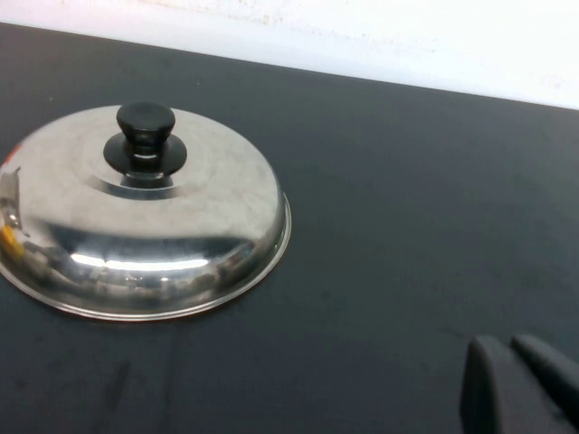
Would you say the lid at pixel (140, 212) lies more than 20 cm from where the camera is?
Yep.
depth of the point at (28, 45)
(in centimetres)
55.4 cm.
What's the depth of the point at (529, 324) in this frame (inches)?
15.7 in.
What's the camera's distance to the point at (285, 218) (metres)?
0.420 m.
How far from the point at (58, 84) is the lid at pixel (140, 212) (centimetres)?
23.4 cm.
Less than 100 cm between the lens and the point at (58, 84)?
Yep.
